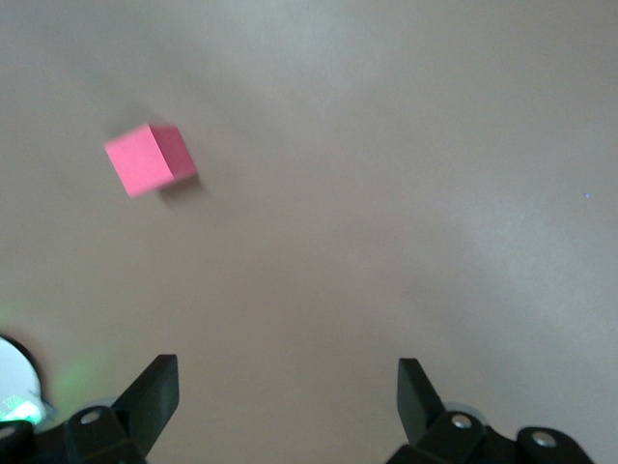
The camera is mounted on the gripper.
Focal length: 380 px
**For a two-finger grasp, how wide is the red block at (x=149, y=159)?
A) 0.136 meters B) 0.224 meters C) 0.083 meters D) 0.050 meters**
C)

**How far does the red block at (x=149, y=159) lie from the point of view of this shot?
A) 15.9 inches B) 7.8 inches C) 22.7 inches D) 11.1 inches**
A)

